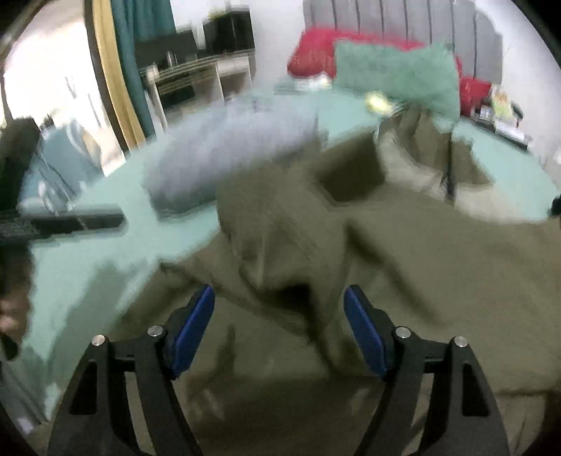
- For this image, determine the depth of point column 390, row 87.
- 632 mm
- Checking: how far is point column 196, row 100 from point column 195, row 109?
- 88 mm
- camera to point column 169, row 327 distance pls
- 75 mm
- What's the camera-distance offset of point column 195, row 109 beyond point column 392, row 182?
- 1205 mm
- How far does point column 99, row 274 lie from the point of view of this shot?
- 264 mm
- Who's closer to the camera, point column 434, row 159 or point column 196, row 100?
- point column 434, row 159
